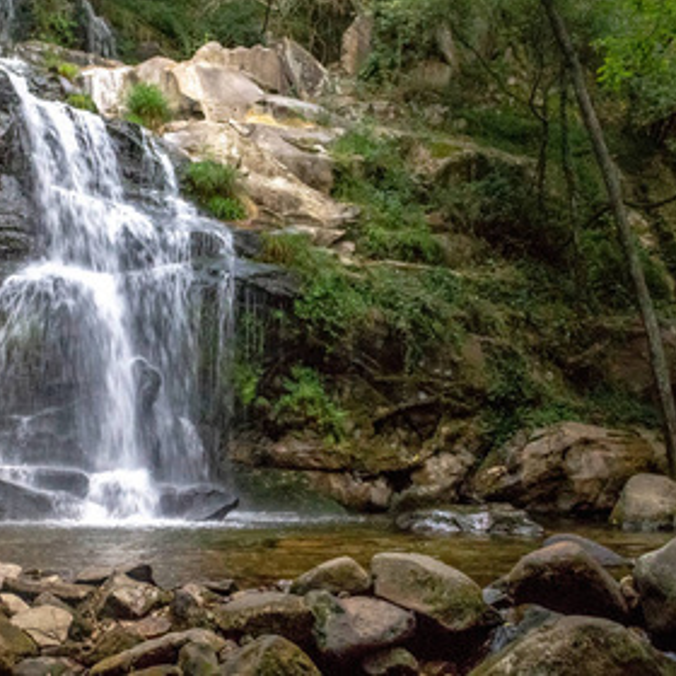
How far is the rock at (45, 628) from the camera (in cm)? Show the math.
Edge pixels: (9, 621), (73, 621)
True size ≈ 26.3 cm
Size in pixels = 73 − 9 = 64 px
Focal length ≈ 810 px
Distance from the camera = focal length × true size ÷ size in pixels = 810 × 26.3 ÷ 64 = 332.9 cm
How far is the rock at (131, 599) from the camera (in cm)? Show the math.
Edge pixels: (103, 597), (162, 597)
True size ≈ 26.1 cm
Size in pixels = 162 − 103 = 59 px
Distance from the camera = focal length × true size ÷ size in pixels = 810 × 26.1 ÷ 59 = 358.3 cm
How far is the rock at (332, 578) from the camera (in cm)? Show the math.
Edge pixels: (292, 581), (372, 582)
True size ≈ 37.6 cm
Size in pixels = √((372 − 292)² + (582 − 581)²) = 80 px
Distance from the camera = focal length × true size ÷ size in pixels = 810 × 37.6 ÷ 80 = 380.7 cm
